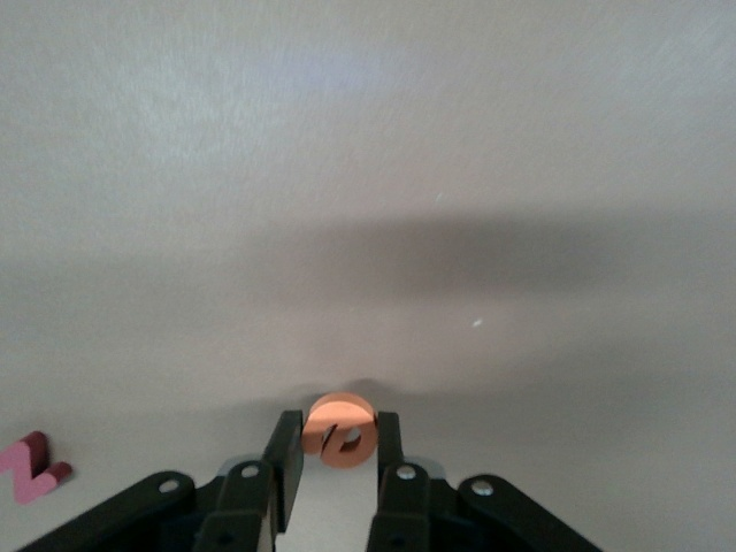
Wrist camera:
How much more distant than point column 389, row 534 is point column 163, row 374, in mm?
85
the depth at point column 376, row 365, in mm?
171
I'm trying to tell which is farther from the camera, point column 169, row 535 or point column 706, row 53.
point column 706, row 53
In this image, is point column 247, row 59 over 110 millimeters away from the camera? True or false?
True.
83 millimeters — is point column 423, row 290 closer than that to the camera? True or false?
False.
